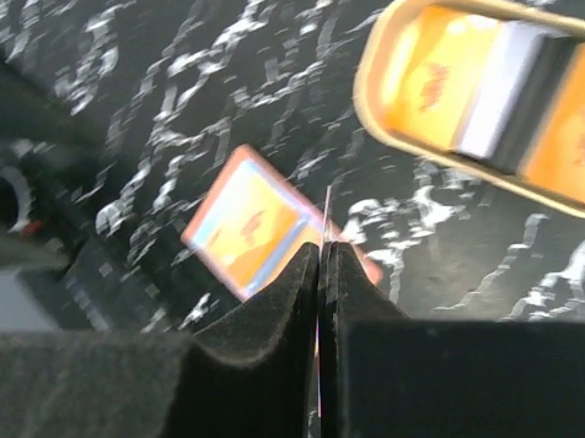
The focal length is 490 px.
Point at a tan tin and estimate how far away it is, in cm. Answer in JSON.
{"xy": [392, 37], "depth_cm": 32.0}
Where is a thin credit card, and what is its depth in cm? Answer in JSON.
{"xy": [253, 221], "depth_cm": 39.8}
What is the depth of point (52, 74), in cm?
49.7
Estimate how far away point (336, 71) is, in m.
0.372
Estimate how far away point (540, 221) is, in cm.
32.1
